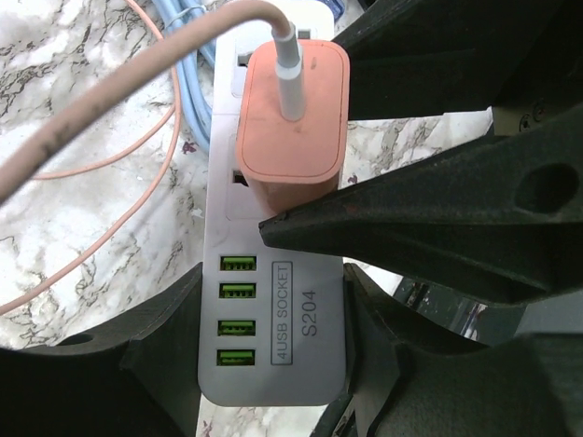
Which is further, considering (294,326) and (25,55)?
(25,55)

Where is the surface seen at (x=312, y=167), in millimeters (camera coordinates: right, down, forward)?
(5, -12, 89)

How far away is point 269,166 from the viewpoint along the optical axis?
0.089 m

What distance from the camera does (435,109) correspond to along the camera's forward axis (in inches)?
5.15

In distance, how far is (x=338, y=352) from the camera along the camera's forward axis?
118mm

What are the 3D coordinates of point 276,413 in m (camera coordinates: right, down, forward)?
(-0.011, 0.148, 0.273)

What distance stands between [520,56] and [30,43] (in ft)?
0.861

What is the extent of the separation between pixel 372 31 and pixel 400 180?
0.160 feet

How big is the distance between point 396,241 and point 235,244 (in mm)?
55

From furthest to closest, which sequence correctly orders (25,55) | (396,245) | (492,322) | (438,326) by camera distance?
1. (492,322)
2. (25,55)
3. (396,245)
4. (438,326)

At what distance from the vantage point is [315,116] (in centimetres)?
9.3

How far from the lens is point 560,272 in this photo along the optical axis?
83mm

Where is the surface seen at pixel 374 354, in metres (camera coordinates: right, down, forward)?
(0.020, 0.033, 0.088)

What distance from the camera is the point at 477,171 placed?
0.219 feet

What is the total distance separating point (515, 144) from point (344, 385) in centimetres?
8.9

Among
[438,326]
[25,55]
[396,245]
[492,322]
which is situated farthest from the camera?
[492,322]

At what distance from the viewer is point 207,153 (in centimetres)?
25.7

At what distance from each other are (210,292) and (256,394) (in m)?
0.036

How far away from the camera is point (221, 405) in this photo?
0.113 meters

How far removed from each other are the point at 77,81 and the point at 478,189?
25.2 centimetres

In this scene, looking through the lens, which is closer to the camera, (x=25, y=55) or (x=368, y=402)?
(x=368, y=402)

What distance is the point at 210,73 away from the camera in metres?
0.267

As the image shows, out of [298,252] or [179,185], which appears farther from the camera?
[179,185]
